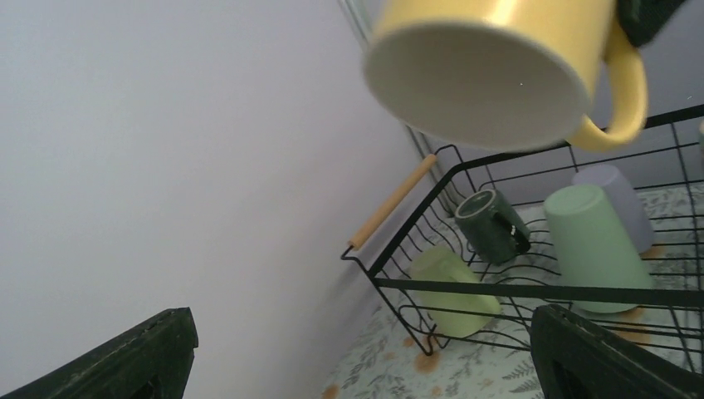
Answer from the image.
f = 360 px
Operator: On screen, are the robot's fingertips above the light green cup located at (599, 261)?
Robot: No.
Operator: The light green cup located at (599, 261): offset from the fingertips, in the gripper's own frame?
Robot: Right 258 mm, down 150 mm and forward 248 mm.
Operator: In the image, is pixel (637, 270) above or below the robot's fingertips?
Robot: Above.
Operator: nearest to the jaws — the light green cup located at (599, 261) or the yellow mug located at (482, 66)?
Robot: The yellow mug.
